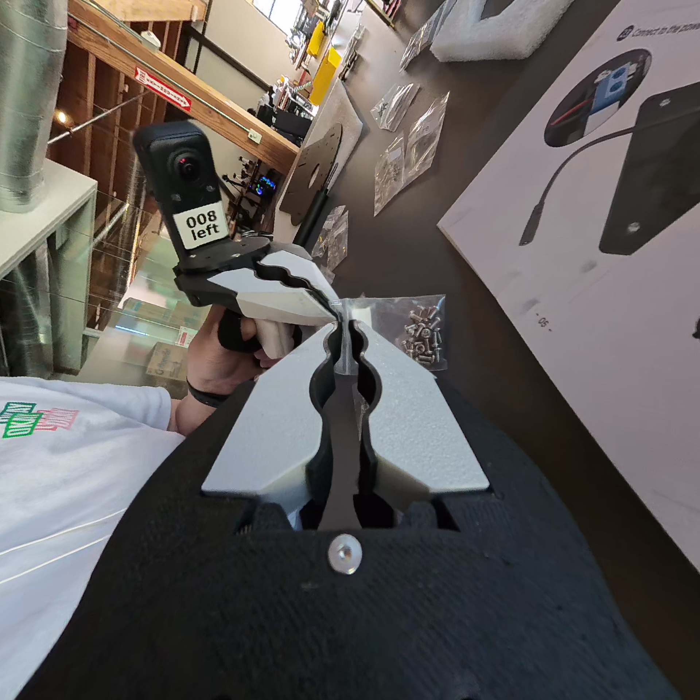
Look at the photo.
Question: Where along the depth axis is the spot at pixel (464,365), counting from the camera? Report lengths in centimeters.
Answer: 13.4 centimeters

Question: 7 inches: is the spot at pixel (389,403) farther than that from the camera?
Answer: no

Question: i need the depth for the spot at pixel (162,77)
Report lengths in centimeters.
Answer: 268.1 centimeters

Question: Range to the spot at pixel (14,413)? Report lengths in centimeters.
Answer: 25.4 centimeters

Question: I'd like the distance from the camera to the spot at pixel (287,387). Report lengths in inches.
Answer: 3.7 inches

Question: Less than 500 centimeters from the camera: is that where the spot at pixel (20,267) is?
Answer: yes

